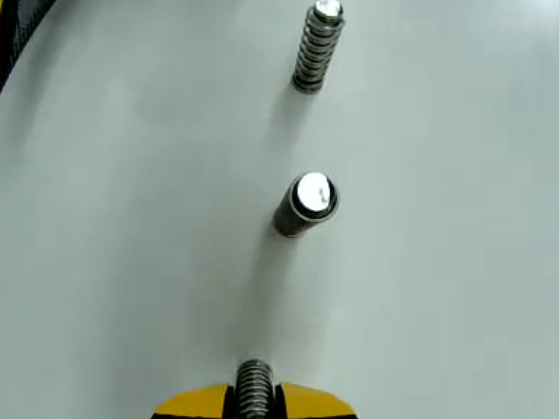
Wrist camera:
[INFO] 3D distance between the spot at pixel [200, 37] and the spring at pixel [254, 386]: 7.3 in.
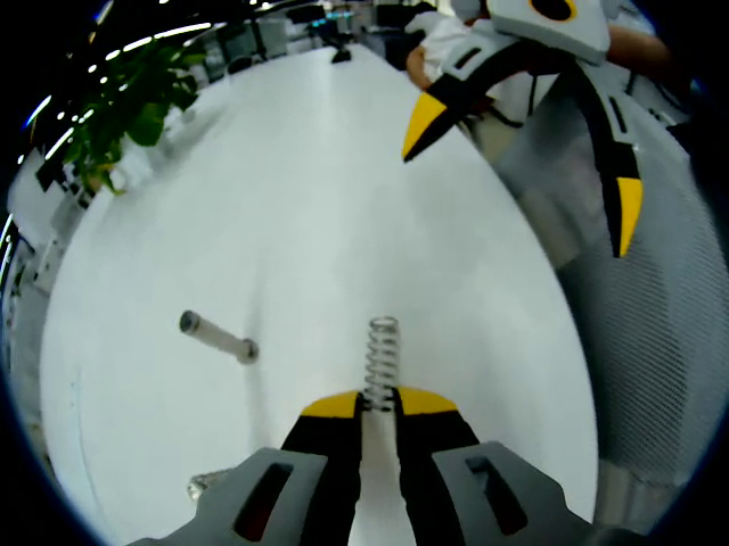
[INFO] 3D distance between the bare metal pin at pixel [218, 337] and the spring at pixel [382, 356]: 3.4 in.
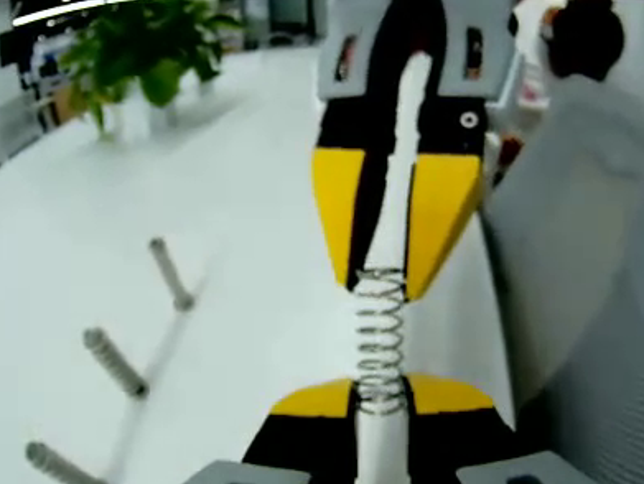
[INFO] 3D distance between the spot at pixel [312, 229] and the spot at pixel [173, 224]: 5.9 in.
